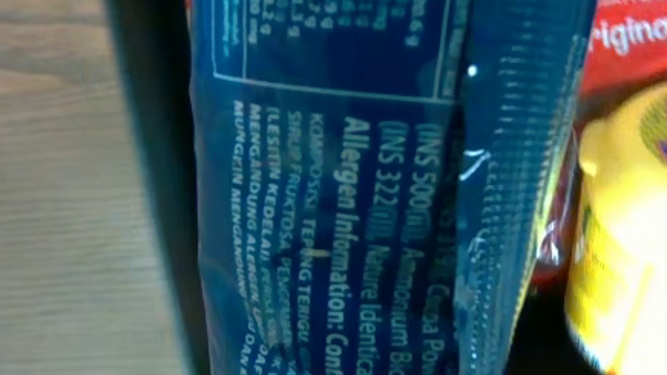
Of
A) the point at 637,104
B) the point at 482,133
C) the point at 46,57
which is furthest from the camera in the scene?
the point at 46,57

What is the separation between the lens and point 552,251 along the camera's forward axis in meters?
0.168

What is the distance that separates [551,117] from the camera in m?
0.054

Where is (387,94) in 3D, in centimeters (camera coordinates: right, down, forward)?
(0.5, -0.9, 5.0)

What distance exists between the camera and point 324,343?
5.5 cm

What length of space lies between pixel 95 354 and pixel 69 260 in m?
0.047

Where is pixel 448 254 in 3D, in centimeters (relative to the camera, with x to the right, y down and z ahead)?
(1.2, 0.7, 5.4)

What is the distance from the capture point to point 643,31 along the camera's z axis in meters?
0.136

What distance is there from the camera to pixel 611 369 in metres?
0.155

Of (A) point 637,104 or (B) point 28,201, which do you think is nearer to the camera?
(A) point 637,104

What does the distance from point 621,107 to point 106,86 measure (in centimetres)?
17.8

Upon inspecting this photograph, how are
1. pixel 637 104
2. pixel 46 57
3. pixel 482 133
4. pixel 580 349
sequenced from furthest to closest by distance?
pixel 46 57 > pixel 580 349 > pixel 637 104 > pixel 482 133

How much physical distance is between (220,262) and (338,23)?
3.0 centimetres

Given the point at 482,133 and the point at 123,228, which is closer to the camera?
the point at 482,133

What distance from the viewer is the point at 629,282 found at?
127mm

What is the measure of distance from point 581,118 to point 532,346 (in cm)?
8.7

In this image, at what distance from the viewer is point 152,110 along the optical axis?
0.131m

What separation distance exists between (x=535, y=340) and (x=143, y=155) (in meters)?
0.150

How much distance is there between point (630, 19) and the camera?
0.445ft

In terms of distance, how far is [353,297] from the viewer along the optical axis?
2.12 inches

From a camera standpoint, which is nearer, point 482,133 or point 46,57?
point 482,133

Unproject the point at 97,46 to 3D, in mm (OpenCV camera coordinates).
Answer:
(-91, -54, 193)

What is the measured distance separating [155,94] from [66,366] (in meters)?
0.162
